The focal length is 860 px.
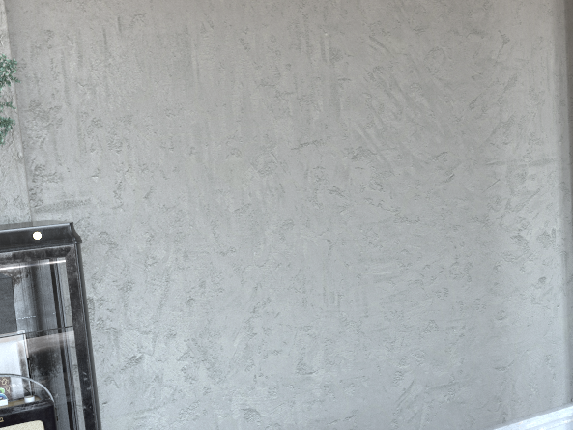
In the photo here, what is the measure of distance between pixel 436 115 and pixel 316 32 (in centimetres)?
66

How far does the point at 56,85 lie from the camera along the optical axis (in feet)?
9.67

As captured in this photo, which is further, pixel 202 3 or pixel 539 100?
pixel 539 100

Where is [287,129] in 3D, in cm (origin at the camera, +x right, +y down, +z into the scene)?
(1, -33, 336)

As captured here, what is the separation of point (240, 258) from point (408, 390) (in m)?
1.00

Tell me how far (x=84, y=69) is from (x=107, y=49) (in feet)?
0.35

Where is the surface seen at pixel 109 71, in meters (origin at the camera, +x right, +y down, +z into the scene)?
(-0.60, -0.49, 3.03)

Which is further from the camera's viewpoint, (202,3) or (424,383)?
(424,383)

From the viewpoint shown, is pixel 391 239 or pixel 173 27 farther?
pixel 391 239

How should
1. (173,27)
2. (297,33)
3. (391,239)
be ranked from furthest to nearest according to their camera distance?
(391,239) > (297,33) > (173,27)

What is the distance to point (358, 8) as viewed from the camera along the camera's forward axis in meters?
3.50

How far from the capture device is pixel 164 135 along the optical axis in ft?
10.3

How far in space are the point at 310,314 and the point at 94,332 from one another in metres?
0.87

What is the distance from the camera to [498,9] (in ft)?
12.6

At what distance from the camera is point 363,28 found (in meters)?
3.52

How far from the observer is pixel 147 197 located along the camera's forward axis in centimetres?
310

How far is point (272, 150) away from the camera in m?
3.33

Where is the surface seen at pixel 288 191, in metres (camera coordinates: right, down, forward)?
(0.01, -0.09, 3.37)

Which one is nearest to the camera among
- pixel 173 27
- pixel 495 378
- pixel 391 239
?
pixel 173 27

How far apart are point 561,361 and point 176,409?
200 centimetres

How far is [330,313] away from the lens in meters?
3.47

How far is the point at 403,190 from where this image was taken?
363 cm

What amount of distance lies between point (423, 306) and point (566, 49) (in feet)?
4.73
